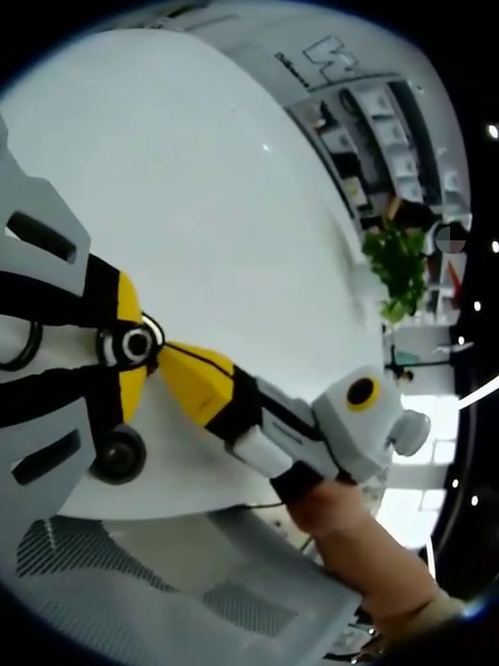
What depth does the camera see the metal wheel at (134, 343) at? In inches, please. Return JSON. {"answer_in": 4.6}
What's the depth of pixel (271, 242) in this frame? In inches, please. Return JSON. {"answer_in": 11.1}
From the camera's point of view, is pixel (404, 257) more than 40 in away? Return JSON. {"answer": false}
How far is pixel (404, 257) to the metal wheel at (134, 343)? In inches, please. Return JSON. {"answer_in": 27.8}
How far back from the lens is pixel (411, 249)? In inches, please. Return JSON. {"answer_in": 20.0}
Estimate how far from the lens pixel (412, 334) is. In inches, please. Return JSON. {"answer_in": 141.4}
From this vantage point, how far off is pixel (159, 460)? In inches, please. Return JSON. {"answer_in": 5.5}
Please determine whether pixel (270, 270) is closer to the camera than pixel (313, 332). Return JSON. {"answer": true}
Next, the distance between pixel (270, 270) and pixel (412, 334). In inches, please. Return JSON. {"answer_in": 188.4}
